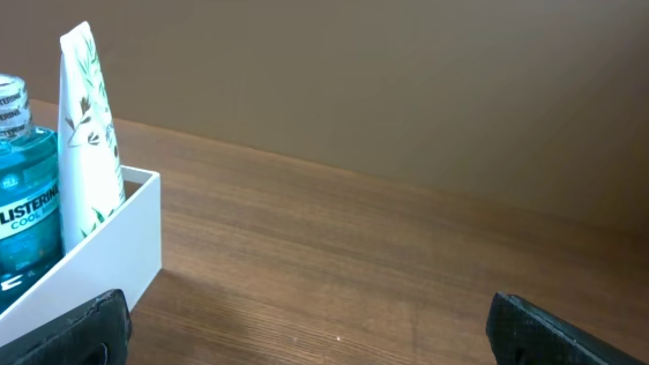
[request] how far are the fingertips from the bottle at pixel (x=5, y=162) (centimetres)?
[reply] 24.2 cm
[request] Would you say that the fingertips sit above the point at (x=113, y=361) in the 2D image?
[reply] yes
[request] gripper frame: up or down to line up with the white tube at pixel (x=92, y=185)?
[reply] down
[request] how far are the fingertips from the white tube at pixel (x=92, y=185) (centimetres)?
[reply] 22.8 cm
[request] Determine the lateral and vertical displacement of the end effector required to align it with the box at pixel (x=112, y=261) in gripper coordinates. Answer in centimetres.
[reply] left by 14.6 cm, down by 9.5 cm
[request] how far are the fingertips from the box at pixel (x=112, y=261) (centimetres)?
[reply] 22.3 cm
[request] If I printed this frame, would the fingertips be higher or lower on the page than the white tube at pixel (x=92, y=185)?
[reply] lower
